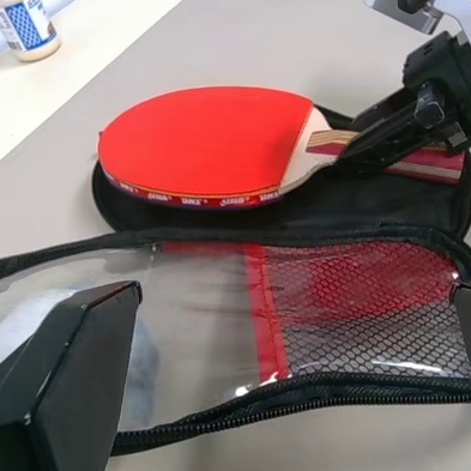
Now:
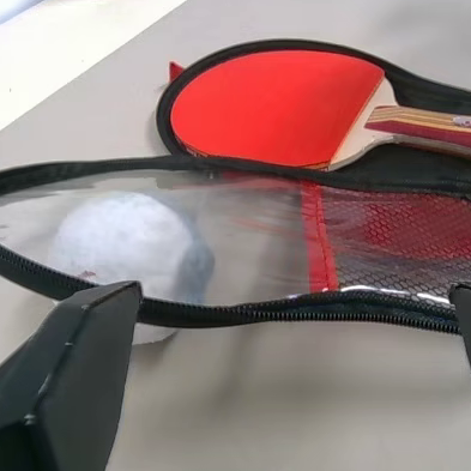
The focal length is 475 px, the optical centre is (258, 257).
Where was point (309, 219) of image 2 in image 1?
[255, 290]
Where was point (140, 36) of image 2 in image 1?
[69, 102]
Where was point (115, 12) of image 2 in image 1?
[42, 79]
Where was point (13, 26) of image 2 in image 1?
out of view
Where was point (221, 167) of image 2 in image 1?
[159, 238]
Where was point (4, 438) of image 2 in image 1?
on the gripper
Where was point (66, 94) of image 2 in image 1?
out of view
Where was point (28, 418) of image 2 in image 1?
on the gripper
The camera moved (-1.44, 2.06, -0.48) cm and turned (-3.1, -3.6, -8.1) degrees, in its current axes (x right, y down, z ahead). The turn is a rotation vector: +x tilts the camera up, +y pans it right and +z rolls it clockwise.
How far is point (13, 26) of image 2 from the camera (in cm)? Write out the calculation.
In image 1: out of view, so can't triangulate
Depth by eye ~ 54.2 cm
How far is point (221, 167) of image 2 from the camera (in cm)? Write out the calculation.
In image 1: (159, 238)
Lens distortion: small
Corrected for the turn = (159, 238) rotated by (3.1, 3.6, 8.1) degrees = (195, 201)
Disparity in y = 201 - 167 = 34 px
Pixels from centre = 201 - 257 = -56 px
Depth = (focal length * move down - pixels from centre * move ahead) / disparity = (475 * 2.06 - (-56) * (-0.48)) / 34 = (978.5 - 26.88) / 34 = 951.62 / 34 = 28.0 cm
